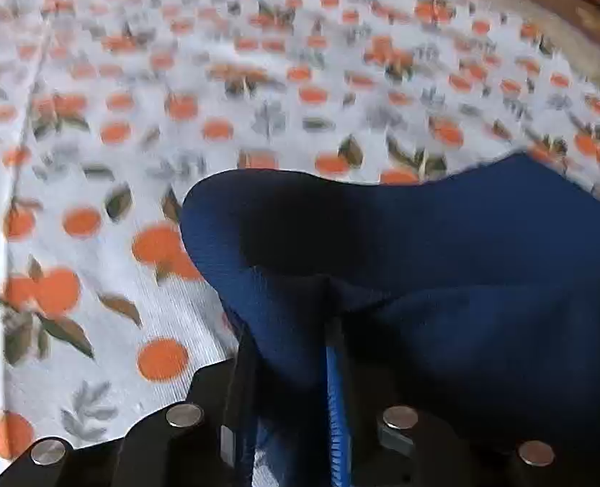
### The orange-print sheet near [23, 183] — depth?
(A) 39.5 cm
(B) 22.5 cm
B

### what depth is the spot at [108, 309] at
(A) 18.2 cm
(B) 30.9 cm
A

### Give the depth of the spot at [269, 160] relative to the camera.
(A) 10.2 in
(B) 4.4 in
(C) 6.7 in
A

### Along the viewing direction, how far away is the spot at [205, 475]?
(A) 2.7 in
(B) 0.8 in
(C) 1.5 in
A

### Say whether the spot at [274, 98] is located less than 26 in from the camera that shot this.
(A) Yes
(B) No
A

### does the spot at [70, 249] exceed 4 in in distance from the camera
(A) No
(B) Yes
B

